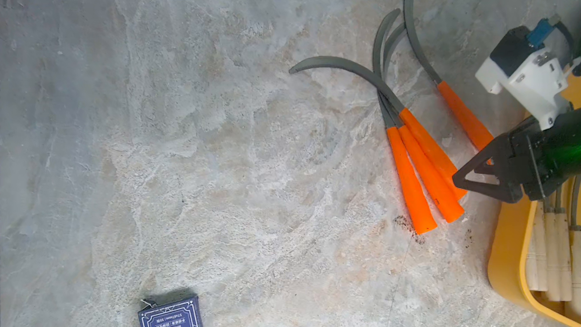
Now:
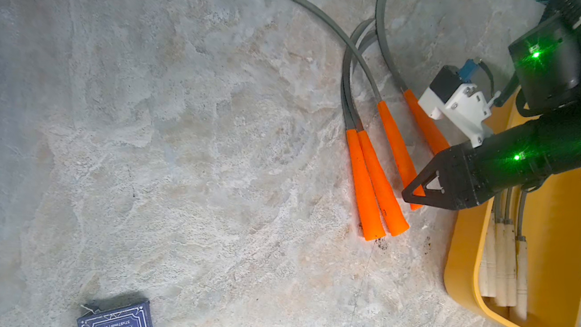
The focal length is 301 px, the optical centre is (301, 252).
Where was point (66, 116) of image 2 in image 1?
[125, 134]
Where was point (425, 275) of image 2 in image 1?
[466, 269]
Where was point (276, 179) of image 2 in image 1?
[311, 179]
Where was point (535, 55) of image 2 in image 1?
moved
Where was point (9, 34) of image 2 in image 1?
[80, 67]
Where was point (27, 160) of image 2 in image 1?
[95, 175]
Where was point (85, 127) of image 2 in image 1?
[141, 142]
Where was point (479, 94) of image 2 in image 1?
moved
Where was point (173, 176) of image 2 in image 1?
[216, 182]
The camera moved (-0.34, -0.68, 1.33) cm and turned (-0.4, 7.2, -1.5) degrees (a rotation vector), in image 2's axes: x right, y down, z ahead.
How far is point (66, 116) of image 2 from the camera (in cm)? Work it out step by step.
Same point in image 1: (125, 134)
Lens distortion: small, but non-square pixels can throw off triangulation
Depth ≈ 29.9 cm
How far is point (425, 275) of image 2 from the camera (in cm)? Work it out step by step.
Same point in image 1: (466, 269)
Lens distortion: small
Without the rotation = (466, 269) rotated by (0.4, -7.2, 1.5) degrees = (419, 270)
Parallax in x = 419 − 425 = -6 px, too small to triangulate
Depth ≈ 46.4 cm
